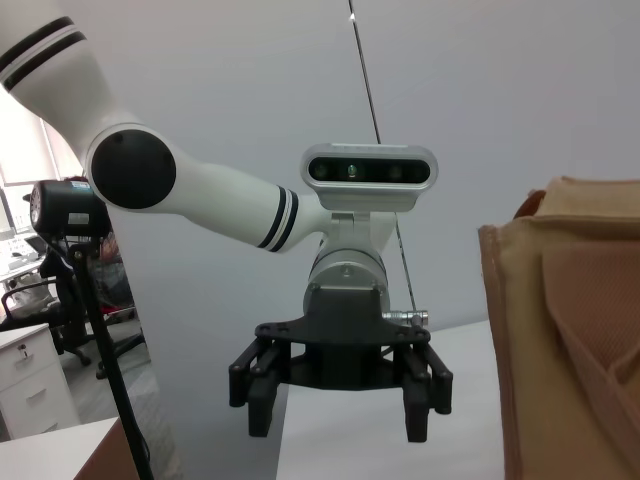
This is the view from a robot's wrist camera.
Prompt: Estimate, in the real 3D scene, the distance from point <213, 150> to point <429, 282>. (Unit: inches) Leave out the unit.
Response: 14.2

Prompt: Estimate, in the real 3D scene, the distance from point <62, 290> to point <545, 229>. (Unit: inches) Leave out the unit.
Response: 161.6

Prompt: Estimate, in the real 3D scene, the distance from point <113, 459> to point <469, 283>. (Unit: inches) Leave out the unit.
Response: 38.0

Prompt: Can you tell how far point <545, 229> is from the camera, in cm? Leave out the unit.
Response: 34.0

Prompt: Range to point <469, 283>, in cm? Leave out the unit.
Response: 86.5

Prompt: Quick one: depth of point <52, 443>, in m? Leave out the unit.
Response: 1.380

